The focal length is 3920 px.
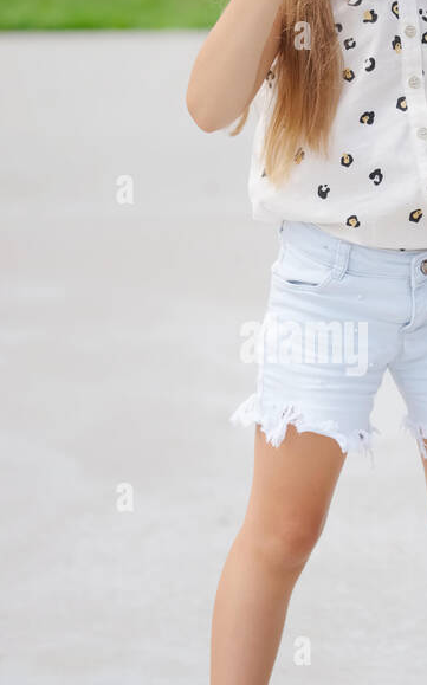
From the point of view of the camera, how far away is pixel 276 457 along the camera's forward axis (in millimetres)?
5138

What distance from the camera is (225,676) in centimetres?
526

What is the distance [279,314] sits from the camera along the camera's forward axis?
5207mm

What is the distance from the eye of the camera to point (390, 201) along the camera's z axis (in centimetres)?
502

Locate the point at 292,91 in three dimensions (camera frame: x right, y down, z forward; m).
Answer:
(0.10, -0.33, 5.10)

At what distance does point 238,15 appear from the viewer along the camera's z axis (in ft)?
16.1

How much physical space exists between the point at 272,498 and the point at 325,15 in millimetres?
638

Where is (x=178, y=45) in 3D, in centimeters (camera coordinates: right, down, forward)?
(-21, -176, 2332)

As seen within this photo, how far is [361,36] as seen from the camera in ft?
16.7

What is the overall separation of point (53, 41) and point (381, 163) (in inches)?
743

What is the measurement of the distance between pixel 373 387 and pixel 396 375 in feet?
0.36

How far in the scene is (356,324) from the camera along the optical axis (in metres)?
5.12

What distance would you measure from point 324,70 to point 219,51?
16cm

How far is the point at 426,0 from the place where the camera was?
5.18 metres

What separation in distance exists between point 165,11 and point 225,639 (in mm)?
23185

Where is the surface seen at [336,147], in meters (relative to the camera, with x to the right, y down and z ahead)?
(0.16, -0.25, 5.08)

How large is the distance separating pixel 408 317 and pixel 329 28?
1.28 ft

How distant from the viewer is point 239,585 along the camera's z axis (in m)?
5.24
